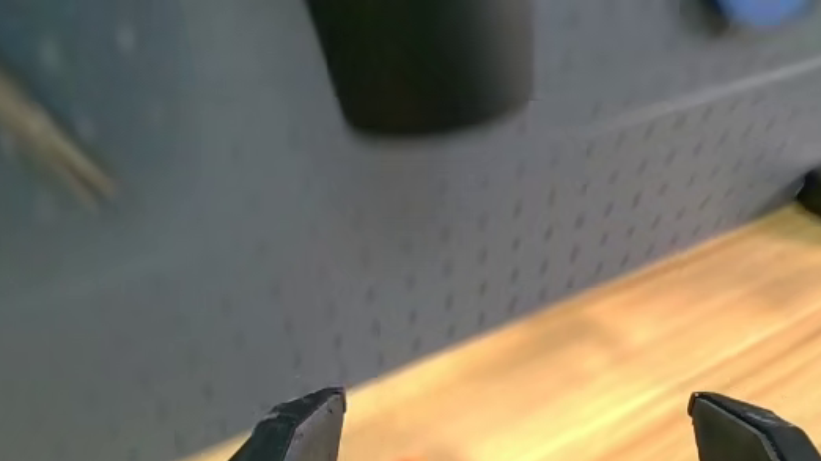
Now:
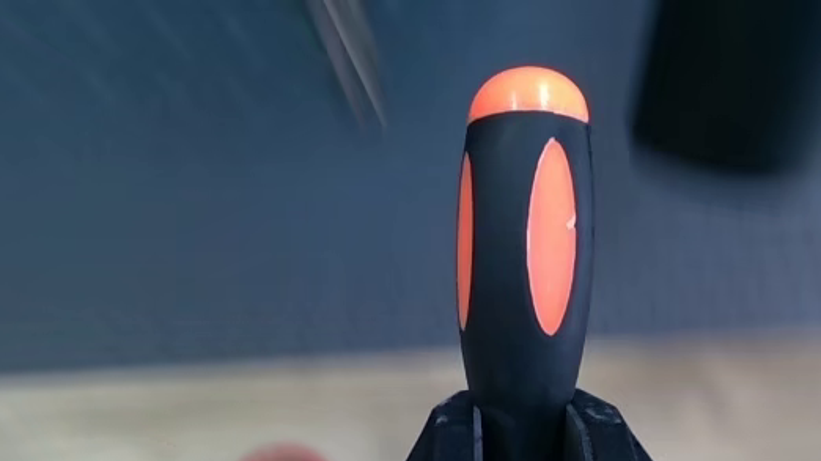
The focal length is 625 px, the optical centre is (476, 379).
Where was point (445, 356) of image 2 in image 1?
hidden
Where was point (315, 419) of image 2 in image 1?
out of view
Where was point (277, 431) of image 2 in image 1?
out of view
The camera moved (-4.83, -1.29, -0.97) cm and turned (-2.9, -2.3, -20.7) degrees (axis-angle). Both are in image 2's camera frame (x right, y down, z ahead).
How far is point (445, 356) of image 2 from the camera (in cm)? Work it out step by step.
Match in image 1: hidden, so can't triangulate
Estimated depth ~ 37.8 cm
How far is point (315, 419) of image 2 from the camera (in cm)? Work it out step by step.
Match in image 1: out of view, so can't triangulate
Estimated depth ~ 33.5 cm
